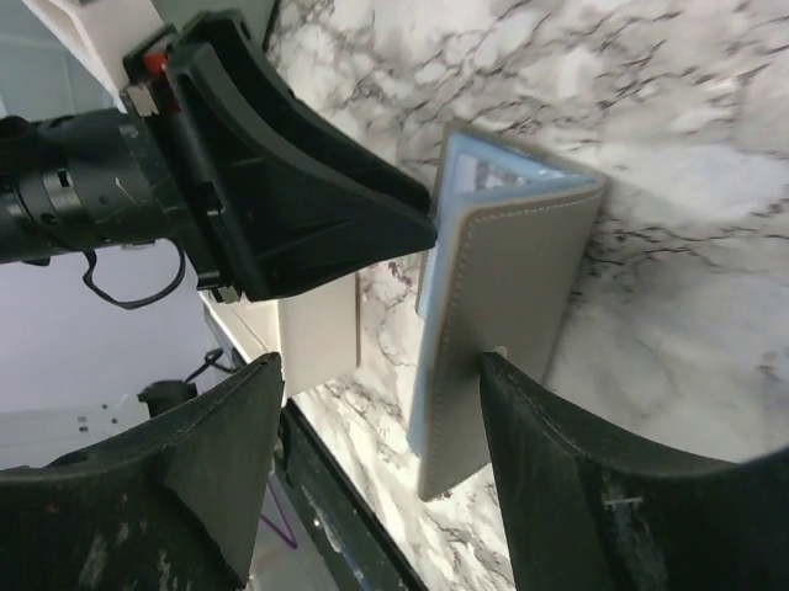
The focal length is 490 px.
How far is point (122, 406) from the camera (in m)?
0.493
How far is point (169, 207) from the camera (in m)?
0.177
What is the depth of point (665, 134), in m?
0.145
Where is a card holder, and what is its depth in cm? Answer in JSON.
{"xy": [515, 206], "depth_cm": 12.9}
